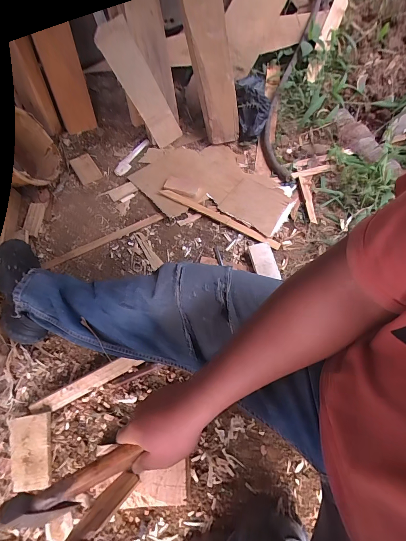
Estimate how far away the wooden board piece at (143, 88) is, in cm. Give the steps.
Opposite edges: (105, 21), (168, 145)
Actual size ≈ 45.3 cm
Apparent size = √((168 - 105)² + (145 - 21)²) = 139 px
Focal length ≈ 290 px
Depth = focal length × actual size / apparent size = 290 × 45.3 / 139 = 94.5 cm
